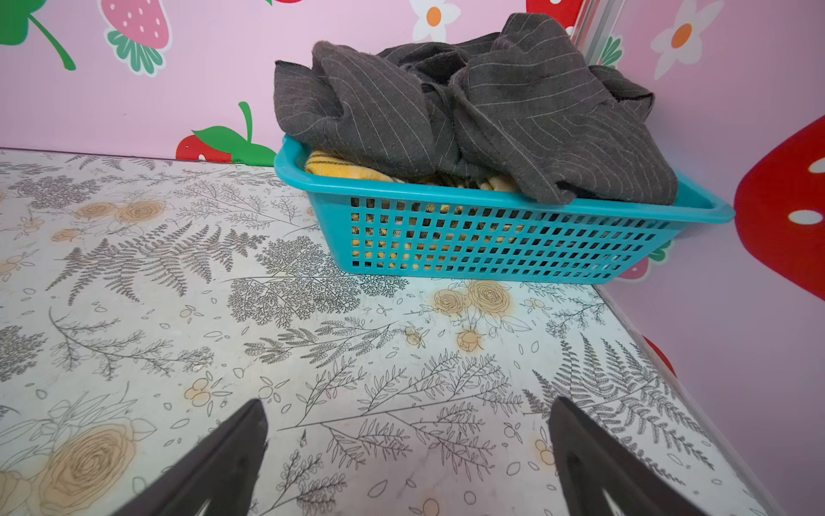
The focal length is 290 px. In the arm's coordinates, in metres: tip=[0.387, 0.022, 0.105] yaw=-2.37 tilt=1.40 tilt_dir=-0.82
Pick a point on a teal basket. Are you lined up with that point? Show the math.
Teal basket: pixel (396, 228)
Going straight down, the gripper lands at: (383, 508)
Error right in the image ≈ -0.003 m
Error up in the image ≈ 0.140 m
Image right, in the arm's axes = (cos(yaw), sin(yaw)) = (cos(-2.37), sin(-2.37)) = (-0.717, -0.697)
Image up, in the arm's axes = (-sin(yaw), cos(yaw)) = (0.697, -0.717)
Move = error right × image right + error up × image up = -0.003 × (-0.717, -0.697) + 0.140 × (0.697, -0.717) = (0.100, -0.098) m
Goal = tip + move = (0.387, 0.022) + (0.100, -0.098) = (0.487, -0.076) m
Length of the move = √(0.100² + (-0.098)²) = 0.140 m
Lined up (within 0.02 m)? 0.140 ≥ 0.02, so no
